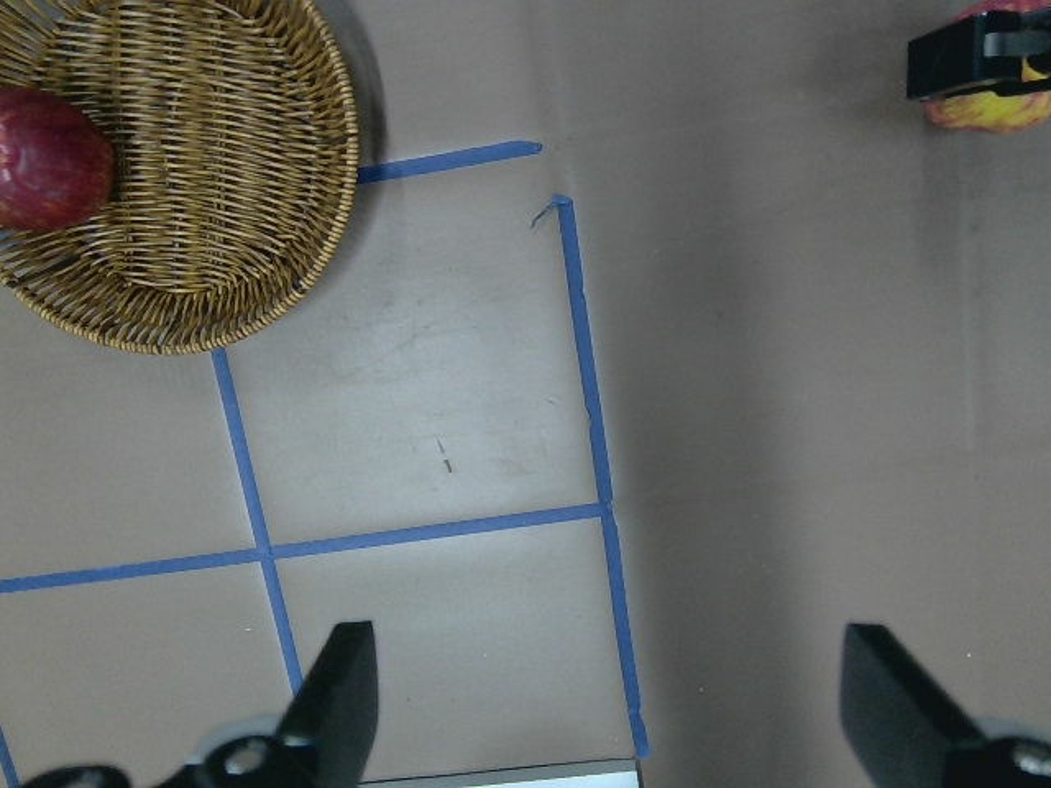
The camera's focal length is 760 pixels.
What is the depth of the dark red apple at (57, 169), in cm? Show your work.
Real size ≈ 7.5 cm
Endpoints: (57, 96), (57, 229)
Size in pixels = 229 - 96 = 133 px
Distance = focal length × real size / size in pixels = 760 × 7.5 / 133 = 42.9 cm
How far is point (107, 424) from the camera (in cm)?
50.8
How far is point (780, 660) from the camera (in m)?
0.523
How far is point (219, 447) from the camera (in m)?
0.508
